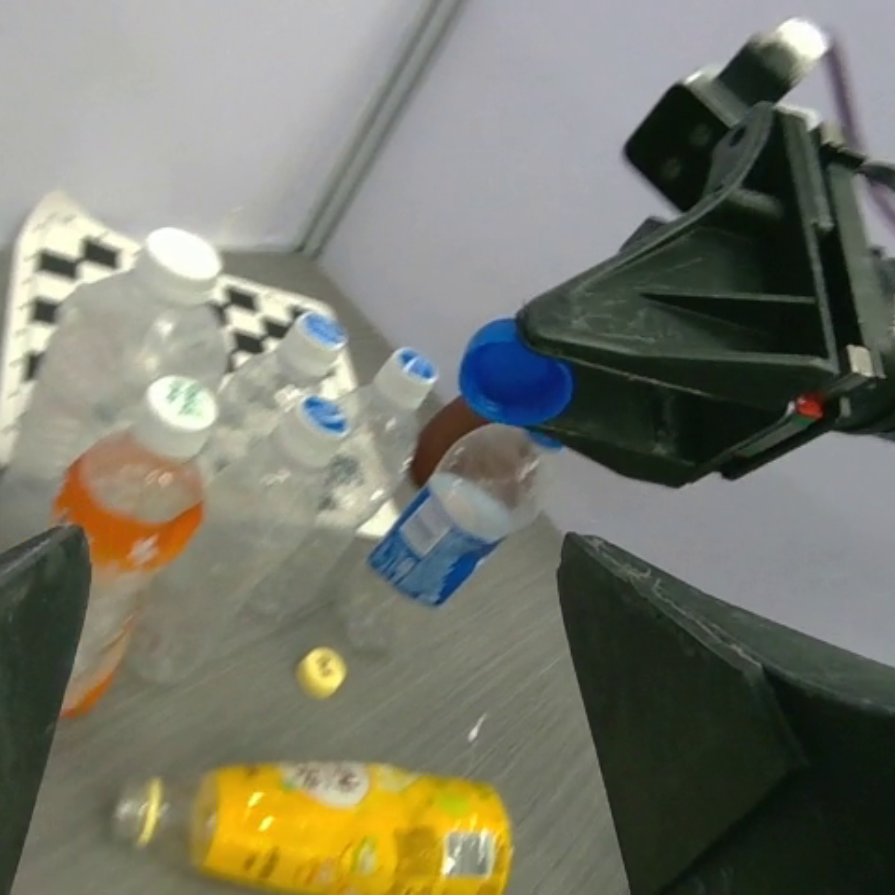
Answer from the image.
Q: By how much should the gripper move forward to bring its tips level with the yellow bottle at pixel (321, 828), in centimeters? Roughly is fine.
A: 3 cm
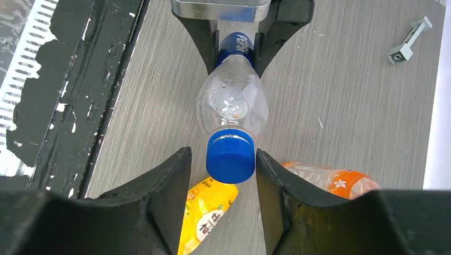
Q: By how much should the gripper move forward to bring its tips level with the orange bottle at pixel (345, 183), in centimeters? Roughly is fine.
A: 4 cm
